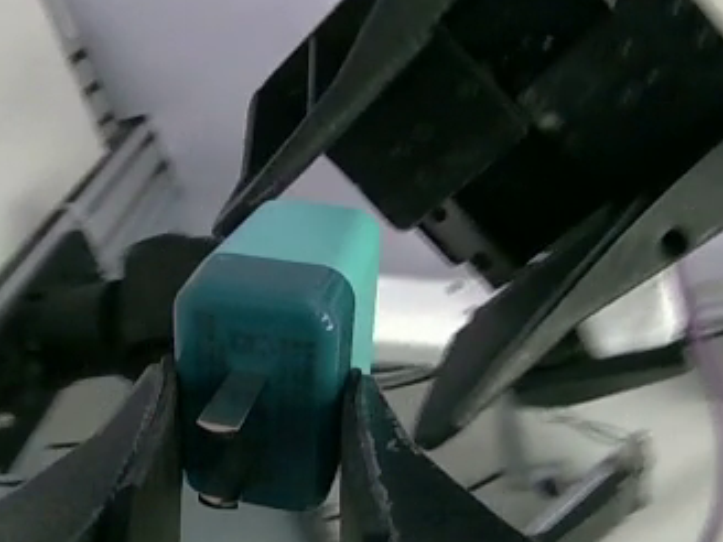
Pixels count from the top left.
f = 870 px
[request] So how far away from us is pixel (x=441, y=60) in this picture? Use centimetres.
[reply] 23.3 cm from the camera.
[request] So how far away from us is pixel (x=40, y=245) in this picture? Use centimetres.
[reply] 59.1 cm from the camera.
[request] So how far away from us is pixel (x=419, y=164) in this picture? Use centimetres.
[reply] 24.6 cm from the camera.
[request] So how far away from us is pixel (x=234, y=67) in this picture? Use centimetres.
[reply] 76.0 cm from the camera.
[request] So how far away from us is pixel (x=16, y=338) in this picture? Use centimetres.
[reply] 53.7 cm from the camera.
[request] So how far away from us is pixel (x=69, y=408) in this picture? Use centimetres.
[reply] 59.3 cm from the camera.
